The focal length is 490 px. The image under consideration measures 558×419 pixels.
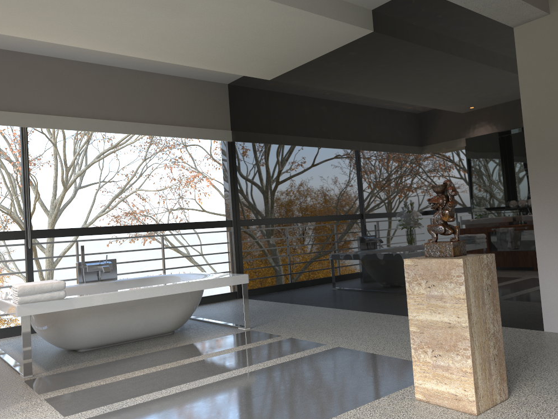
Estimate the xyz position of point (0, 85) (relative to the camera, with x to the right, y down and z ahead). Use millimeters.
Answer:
(-2911, -1290, 5131)

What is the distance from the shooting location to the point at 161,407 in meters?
2.62

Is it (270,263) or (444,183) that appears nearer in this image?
(444,183)

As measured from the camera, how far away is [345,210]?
523 cm

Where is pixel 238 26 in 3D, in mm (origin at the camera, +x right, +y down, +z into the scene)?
(-368, -1683, 4514)

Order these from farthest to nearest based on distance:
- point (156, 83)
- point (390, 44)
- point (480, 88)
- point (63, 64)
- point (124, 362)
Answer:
point (156, 83) → point (63, 64) → point (390, 44) → point (480, 88) → point (124, 362)

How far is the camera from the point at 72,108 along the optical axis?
557cm

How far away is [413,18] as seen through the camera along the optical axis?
4.49 metres

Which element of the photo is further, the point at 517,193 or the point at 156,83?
the point at 156,83

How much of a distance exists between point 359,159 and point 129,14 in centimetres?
255

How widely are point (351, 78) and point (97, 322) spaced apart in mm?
3364

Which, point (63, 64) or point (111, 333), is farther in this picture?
point (63, 64)

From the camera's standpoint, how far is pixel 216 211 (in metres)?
8.87

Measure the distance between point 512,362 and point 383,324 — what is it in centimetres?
147

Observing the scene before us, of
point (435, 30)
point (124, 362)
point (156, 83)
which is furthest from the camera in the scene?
point (156, 83)

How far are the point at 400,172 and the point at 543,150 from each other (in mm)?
1300

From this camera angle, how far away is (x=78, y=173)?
17439 millimetres

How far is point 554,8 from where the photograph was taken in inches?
140

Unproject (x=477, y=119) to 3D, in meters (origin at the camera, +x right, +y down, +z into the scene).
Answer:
(1.63, -0.74, 4.04)

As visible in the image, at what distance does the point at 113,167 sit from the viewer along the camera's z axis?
24.7ft

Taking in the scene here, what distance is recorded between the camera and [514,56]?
378cm

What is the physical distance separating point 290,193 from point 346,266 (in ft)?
3.93

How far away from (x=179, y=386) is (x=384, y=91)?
328cm
